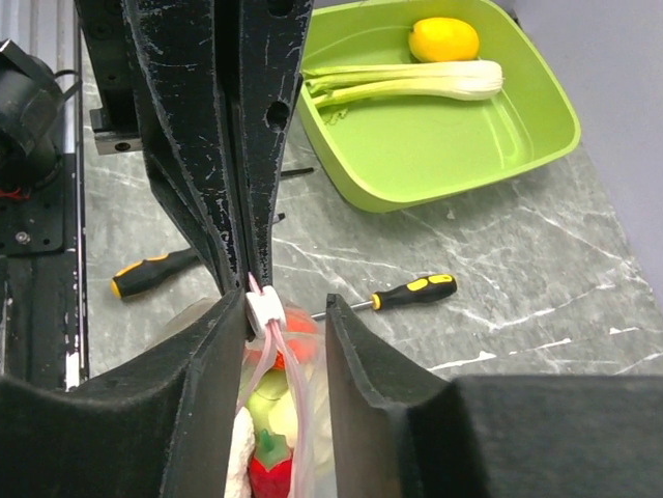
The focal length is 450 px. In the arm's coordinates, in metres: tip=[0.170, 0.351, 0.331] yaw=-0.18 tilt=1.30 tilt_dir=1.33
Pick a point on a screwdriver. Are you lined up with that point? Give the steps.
Screwdriver: pixel (431, 287)
Spot straight below the gripper: (278, 313)
Gap right in the picture ≈ 0.216 m
Gap up in the picture ≈ 0.120 m
Picture right, in the arm's axes = (cos(yaw), sin(yaw)) = (cos(-0.18), sin(-0.18)) = (0.984, -0.179)
Picture up, in the arm's axes = (-sin(yaw), cos(yaw)) = (0.179, 0.984)
Move = gap right * picture right + gap up * picture up = 0.216 * (0.984, -0.179) + 0.120 * (0.179, 0.984) = (0.234, 0.079) m
New position = tip + move = (0.170, 0.351) + (0.234, 0.079) = (0.404, 0.430) m
Length of the move = sqrt(0.234^2 + 0.079^2) = 0.247 m
Lined up (within 0.02 m)? 0.247 >= 0.02, so no
